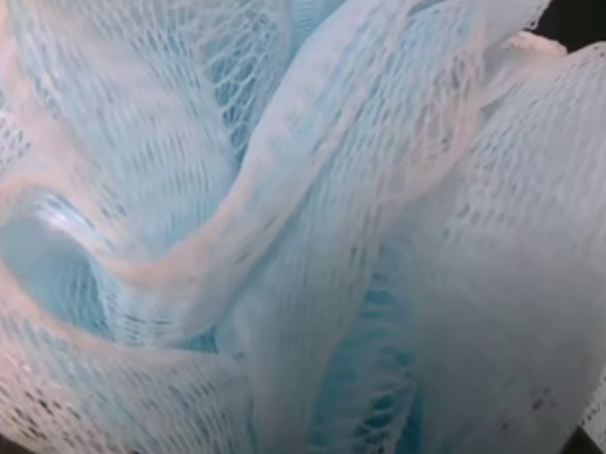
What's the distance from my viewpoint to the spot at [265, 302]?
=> Roughly 0.074 m.
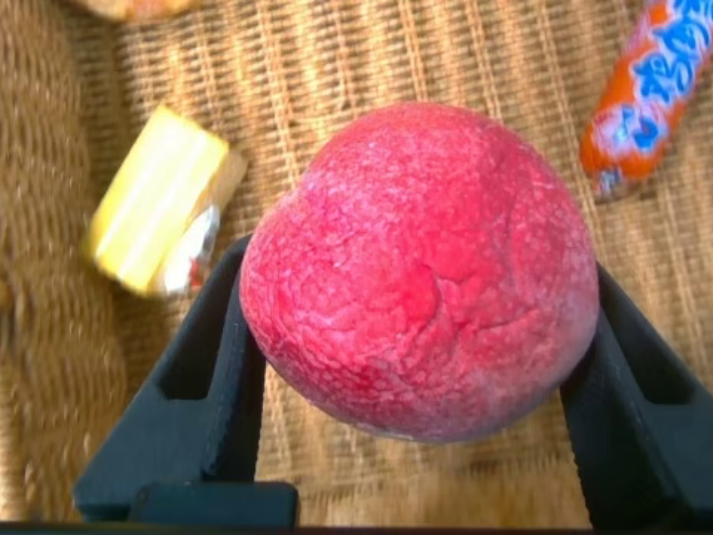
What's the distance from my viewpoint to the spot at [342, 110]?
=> Roughly 0.206 m.
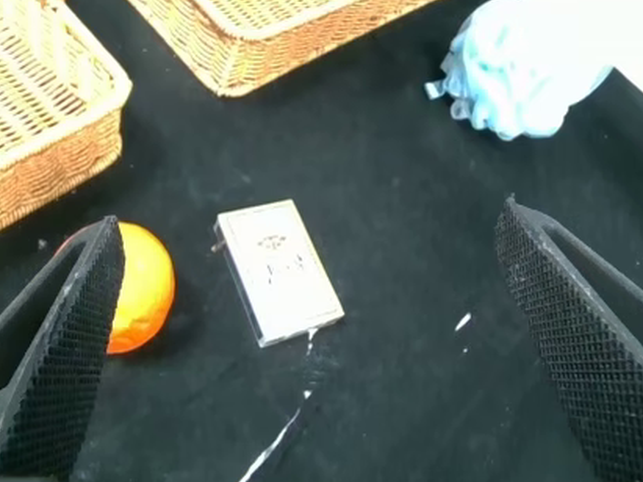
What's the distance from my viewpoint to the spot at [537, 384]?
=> Roughly 0.417 m.
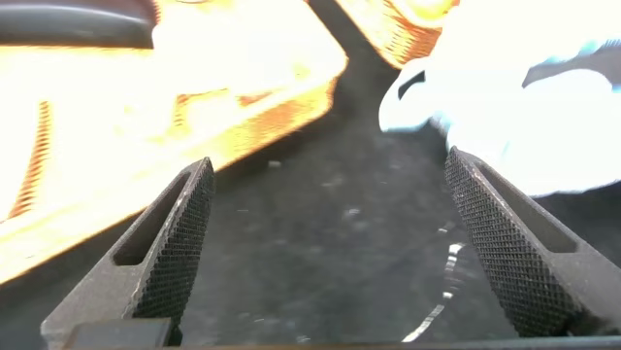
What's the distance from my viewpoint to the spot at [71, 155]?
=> Roughly 0.290 m.
